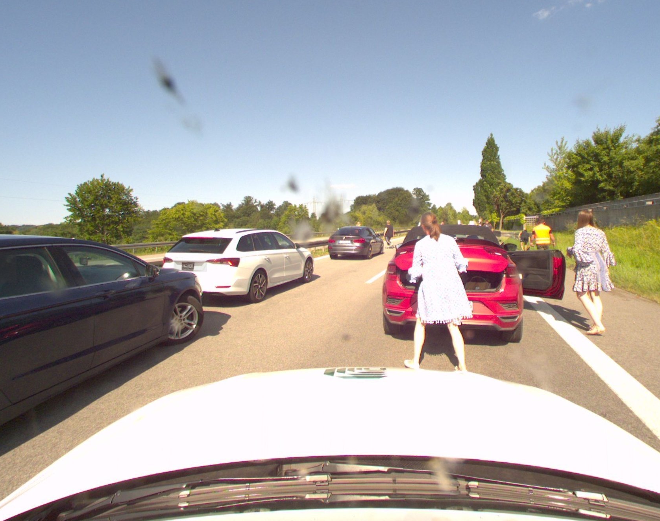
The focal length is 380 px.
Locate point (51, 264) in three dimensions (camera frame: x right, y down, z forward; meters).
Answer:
(-2.47, 0.01, 3.56)

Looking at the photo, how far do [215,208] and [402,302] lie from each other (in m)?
44.0

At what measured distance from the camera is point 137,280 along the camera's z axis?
14.1 ft

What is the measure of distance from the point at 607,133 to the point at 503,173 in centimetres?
3502

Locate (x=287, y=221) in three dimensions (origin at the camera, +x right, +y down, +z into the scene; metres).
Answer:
(-8.23, -7.70, 74.97)

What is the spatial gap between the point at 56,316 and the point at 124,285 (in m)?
0.88

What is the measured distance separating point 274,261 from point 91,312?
4.94 meters

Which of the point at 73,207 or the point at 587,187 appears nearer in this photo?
the point at 587,187

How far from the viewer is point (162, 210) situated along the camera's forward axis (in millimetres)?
44931

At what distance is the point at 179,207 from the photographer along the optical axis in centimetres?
4433

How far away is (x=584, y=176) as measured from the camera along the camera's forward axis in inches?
956

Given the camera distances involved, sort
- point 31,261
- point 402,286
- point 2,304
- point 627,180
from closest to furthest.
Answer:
1. point 2,304
2. point 31,261
3. point 402,286
4. point 627,180

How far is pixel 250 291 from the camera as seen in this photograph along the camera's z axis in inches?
298

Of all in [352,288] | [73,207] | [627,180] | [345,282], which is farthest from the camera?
[73,207]

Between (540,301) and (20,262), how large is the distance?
7.88m

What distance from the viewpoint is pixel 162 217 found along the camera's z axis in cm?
4442

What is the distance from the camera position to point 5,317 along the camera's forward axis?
9.45 feet

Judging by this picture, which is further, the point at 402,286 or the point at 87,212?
the point at 87,212

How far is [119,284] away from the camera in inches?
158

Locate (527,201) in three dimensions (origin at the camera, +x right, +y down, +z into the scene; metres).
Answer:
(24.55, -7.32, 45.59)

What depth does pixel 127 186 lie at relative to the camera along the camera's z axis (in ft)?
118

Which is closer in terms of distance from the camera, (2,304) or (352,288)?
(2,304)

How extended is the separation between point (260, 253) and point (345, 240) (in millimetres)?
8850
